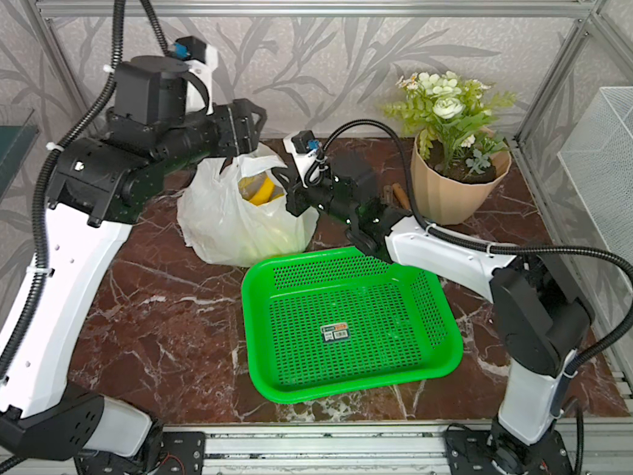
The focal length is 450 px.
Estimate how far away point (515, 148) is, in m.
1.242
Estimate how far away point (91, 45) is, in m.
1.048
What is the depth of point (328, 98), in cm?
118.4
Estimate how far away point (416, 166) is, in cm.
96.2
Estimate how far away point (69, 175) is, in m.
0.405
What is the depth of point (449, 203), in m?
0.971
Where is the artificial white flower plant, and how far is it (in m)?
(449, 114), 0.857 m
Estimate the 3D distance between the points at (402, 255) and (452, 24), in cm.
63.4
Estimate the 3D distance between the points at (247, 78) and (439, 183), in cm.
53.4
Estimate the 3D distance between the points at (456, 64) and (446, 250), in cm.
67.9
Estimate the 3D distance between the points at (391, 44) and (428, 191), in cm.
36.3
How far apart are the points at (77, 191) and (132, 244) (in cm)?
65.6
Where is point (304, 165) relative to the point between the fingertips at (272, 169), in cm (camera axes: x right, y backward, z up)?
5.9, 9.5, 0.7
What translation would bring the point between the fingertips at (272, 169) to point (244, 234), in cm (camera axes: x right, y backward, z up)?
-5.6, -2.9, -12.6
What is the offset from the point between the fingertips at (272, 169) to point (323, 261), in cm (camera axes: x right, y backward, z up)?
10.0, -4.7, -18.1
